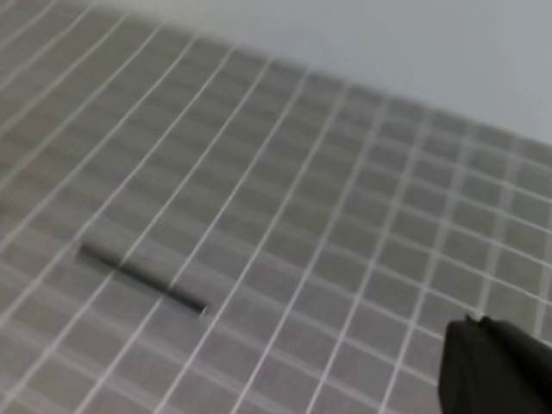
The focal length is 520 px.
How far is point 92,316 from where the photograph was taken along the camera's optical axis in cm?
44.8

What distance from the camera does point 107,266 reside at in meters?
0.479

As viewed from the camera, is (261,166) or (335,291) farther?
(261,166)

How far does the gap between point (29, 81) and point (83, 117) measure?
0.091m

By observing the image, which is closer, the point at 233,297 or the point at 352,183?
the point at 233,297

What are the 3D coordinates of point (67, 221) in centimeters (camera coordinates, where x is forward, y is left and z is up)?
(50.8, 19.1, 0.1)

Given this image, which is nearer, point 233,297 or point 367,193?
point 233,297

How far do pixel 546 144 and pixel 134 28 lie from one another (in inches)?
21.49

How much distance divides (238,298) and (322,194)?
0.504 ft

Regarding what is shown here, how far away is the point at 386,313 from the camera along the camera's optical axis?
1.561ft

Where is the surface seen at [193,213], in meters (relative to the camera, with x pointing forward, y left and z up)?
(0.530, 0.073, 0.009)

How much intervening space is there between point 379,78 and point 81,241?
14.55 inches

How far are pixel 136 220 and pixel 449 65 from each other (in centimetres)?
36.2

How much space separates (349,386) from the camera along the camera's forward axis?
0.432 meters

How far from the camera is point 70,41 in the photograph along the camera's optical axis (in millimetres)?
692

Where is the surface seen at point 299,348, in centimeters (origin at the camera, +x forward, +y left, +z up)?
(44.9, -2.9, -10.8)

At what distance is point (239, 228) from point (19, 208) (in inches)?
8.32

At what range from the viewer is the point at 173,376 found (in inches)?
16.63

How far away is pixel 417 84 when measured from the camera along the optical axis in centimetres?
58.9

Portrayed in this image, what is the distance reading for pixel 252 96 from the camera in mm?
625

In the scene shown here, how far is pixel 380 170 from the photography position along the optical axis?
58.1cm
